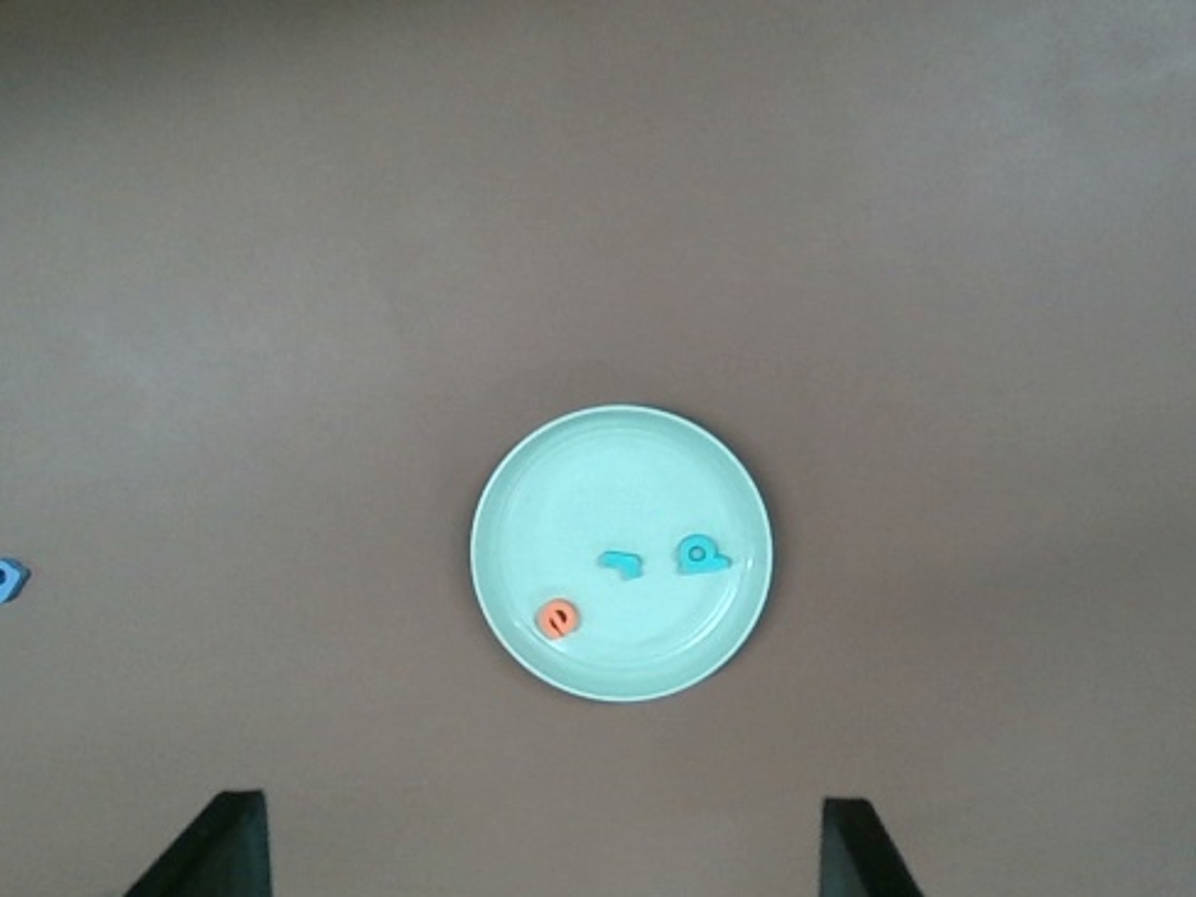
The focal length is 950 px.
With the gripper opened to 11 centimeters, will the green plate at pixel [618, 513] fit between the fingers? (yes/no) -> No
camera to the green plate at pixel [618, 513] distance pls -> 64.3 centimeters or so.
